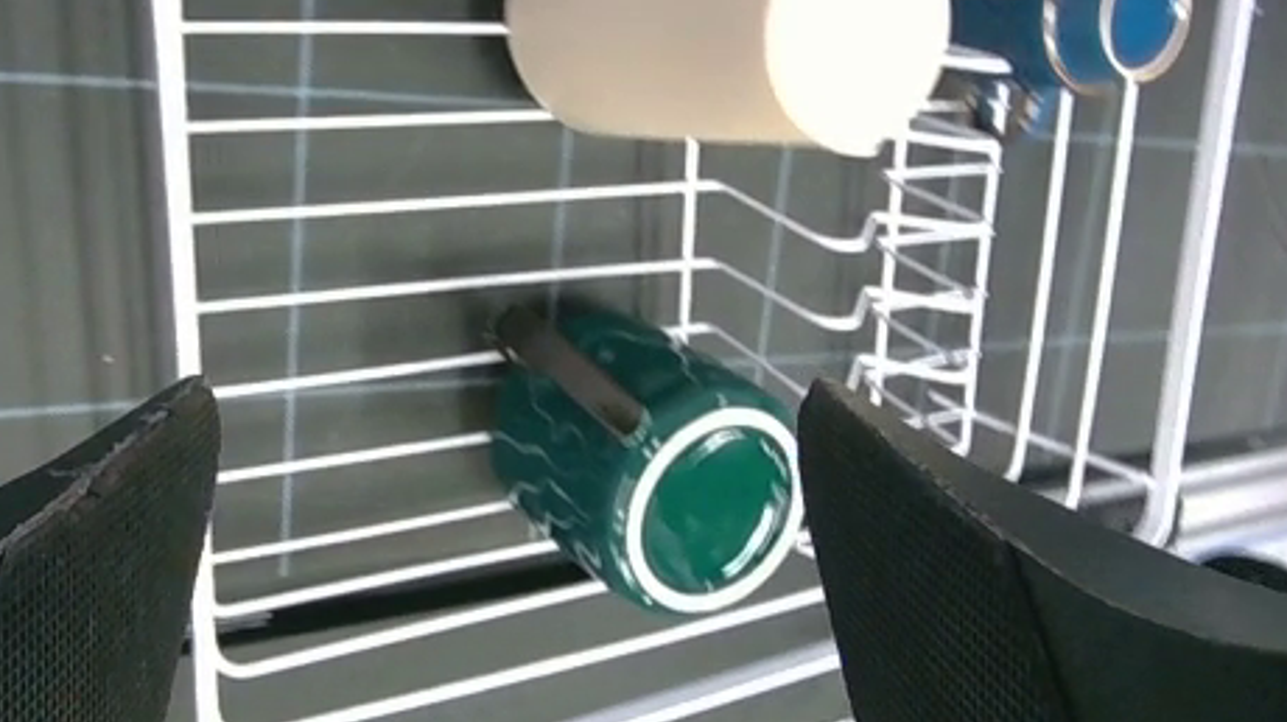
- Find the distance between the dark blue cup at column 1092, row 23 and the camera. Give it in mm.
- 393 mm.
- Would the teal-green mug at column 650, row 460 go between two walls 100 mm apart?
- Yes.
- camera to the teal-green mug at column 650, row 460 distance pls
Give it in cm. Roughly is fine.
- 34 cm.
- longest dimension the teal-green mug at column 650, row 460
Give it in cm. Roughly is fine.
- 11 cm.
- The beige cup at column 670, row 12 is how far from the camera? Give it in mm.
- 301 mm.
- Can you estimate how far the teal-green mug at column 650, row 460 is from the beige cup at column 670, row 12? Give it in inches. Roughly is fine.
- 5 in.
